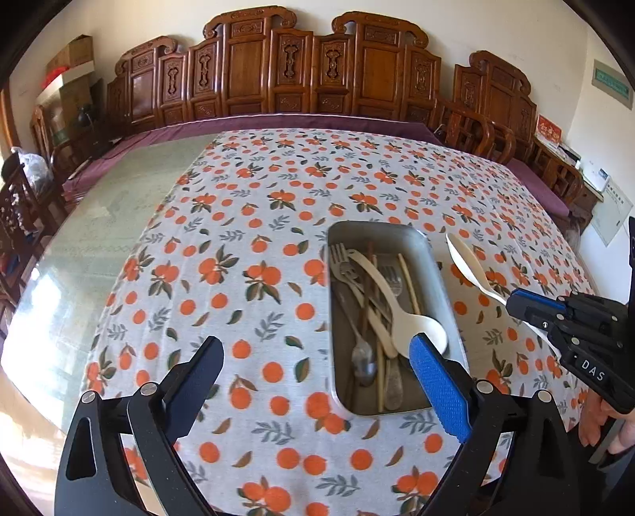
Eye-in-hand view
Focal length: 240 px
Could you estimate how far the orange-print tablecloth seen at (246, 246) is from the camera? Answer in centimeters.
32.2
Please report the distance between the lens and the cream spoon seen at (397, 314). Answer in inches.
9.7
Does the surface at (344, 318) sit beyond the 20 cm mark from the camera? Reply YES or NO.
YES
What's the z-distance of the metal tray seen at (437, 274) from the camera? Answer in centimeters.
24.1
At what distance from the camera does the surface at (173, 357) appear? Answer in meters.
0.219
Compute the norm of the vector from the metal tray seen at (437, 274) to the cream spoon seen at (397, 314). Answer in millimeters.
61
